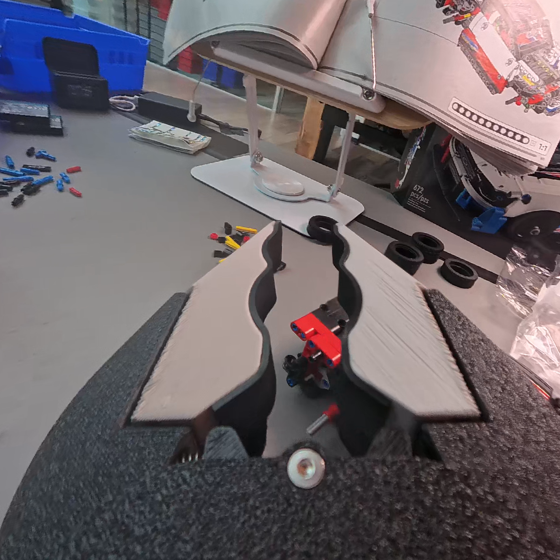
Query: What's the range from the camera to the single black tyre at pixel <320, 227>, in metres?
Result: 0.406m.
Query: From the surface at <62, 462>, how far is the surface at <381, 1>, in metres?
Result: 0.403m.
Query: What depth would a depth sensor at the camera report for the surface at <381, 1>, in metres?
Result: 0.291m.
